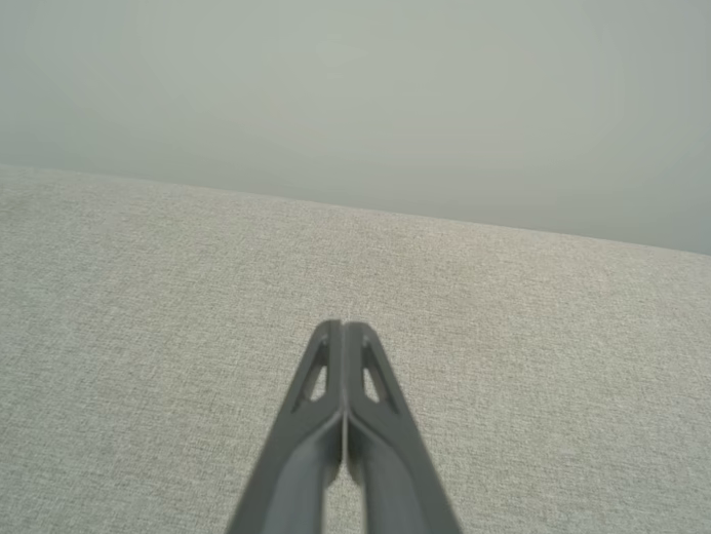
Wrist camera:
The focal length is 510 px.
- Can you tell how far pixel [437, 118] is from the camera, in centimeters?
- Approximately 60.9 cm.
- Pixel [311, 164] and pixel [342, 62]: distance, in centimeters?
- Approximately 13.7 cm.
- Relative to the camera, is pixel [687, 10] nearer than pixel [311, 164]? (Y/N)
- Y.
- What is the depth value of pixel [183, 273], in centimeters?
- Approximately 33.8 cm.
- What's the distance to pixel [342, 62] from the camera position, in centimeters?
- Approximately 58.7 cm.
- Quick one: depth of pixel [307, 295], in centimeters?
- Approximately 33.1 cm.
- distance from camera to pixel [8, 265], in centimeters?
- Approximately 32.7 cm.
